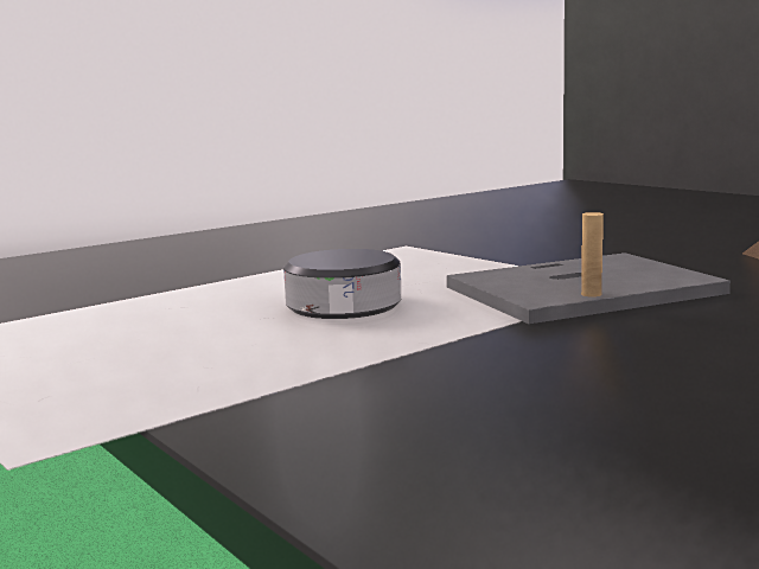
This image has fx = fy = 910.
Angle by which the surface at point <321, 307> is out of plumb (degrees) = 1°
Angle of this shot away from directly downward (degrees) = 77°
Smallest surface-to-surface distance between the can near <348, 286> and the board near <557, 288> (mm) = 48mm
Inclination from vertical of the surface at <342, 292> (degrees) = 0°
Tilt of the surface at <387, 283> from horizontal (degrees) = 90°
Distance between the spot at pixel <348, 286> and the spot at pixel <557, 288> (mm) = 153mm
